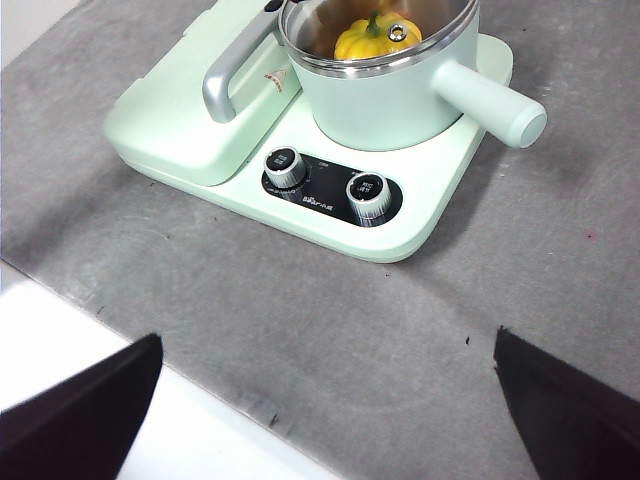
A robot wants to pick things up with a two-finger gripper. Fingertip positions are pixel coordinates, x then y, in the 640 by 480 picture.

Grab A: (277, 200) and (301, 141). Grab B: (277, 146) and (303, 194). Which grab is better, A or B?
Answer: B

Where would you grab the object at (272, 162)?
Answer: [[263, 147], [306, 201]]

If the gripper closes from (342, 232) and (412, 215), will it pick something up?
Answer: No

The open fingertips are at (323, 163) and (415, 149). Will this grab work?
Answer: No

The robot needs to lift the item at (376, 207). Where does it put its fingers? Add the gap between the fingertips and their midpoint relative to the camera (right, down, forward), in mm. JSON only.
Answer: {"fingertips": [[336, 208], [403, 188]], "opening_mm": 55, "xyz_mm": [34, -32, 361]}

